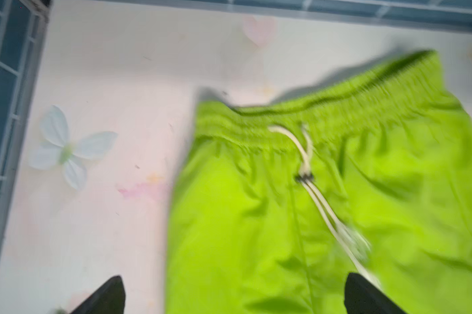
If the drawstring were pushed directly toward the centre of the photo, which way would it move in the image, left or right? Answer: left
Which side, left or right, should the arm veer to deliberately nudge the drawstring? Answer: right
